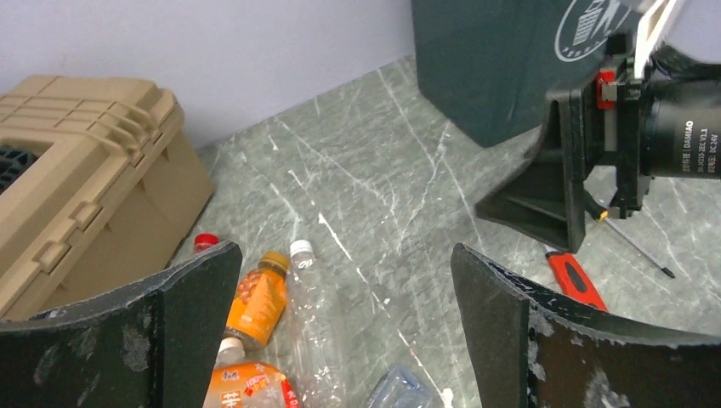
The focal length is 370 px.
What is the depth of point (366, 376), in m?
0.412
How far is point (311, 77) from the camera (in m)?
0.720
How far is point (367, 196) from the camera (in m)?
0.570
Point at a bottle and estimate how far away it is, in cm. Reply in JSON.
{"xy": [316, 325], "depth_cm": 42.2}
